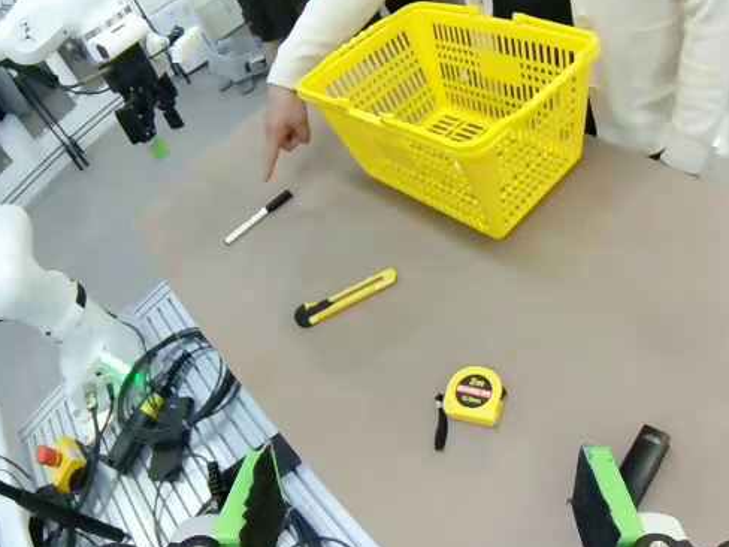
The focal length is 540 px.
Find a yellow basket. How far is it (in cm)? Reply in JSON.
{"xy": [459, 105], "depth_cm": 85.4}
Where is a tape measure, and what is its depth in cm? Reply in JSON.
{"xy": [472, 398], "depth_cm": 54.6}
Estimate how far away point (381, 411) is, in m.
0.59
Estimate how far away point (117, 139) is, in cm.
368.1
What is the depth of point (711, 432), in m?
0.47
